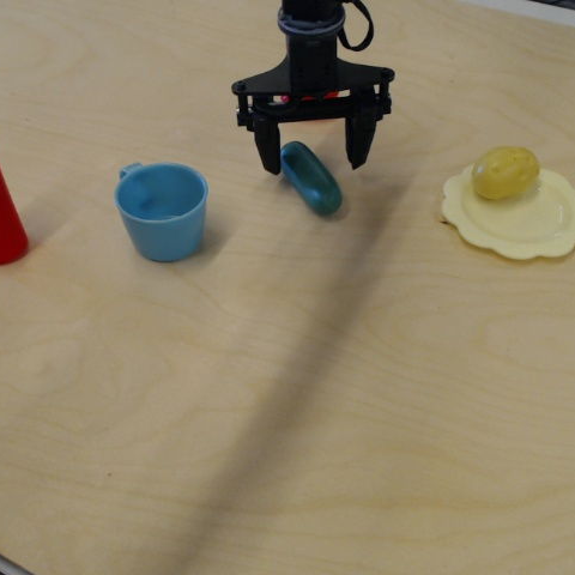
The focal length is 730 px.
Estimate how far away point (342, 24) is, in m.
0.426
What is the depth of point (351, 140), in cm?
50.8
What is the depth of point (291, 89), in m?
0.465
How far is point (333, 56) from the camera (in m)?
0.442
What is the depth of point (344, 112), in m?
0.482
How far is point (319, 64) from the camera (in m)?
0.446
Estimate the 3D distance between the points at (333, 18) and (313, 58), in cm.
2.7
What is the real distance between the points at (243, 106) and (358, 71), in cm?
7.7
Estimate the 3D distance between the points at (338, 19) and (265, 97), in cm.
7.3
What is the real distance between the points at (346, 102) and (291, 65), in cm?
5.3
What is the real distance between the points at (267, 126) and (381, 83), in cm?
7.7
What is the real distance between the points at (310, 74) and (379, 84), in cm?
4.6
